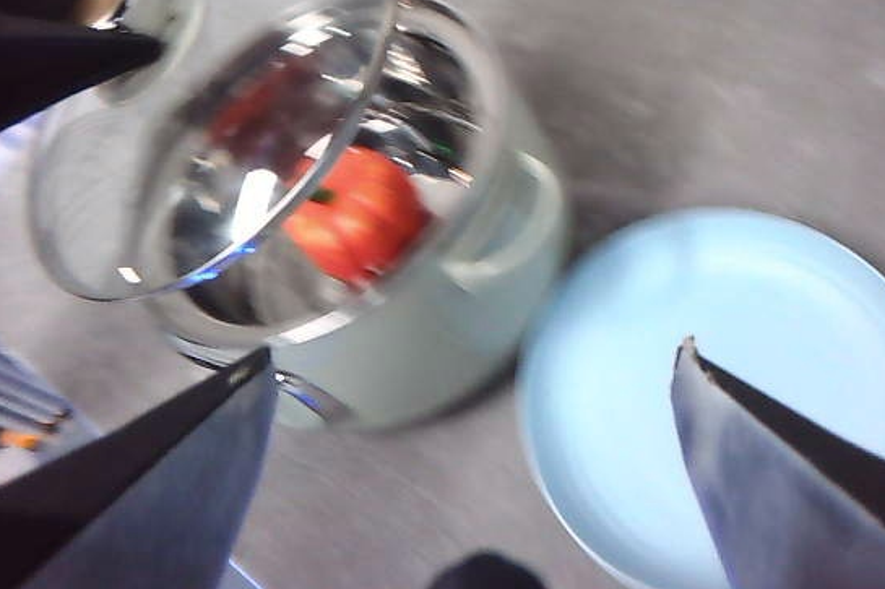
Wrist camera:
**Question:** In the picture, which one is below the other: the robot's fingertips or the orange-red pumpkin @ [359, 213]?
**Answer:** In the picture, the robot's fingertips are below the orange-red pumpkin @ [359, 213].

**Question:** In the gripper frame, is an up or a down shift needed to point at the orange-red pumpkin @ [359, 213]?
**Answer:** The gripper should go down.

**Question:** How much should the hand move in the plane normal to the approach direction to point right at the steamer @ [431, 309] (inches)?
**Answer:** The gripper should go 0.8 in left and 3.6 in down.

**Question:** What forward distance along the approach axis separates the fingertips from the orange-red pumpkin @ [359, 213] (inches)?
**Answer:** Around 10.5 in forward.

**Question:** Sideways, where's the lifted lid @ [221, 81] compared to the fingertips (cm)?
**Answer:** Approximately 15.0 cm left.

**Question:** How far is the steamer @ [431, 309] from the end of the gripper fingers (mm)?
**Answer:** Something like 219 mm.

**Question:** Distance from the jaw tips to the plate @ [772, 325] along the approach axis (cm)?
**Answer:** Estimated 22.7 cm.

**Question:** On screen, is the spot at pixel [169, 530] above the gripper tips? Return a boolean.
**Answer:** False.

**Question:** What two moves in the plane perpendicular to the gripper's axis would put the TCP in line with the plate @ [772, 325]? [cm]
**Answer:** The in-plane displacement from the gripper axis to the plate @ [772, 325] amounts to 15.7 cm right and 11.7 cm down.

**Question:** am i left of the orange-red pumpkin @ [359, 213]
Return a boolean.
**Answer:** false

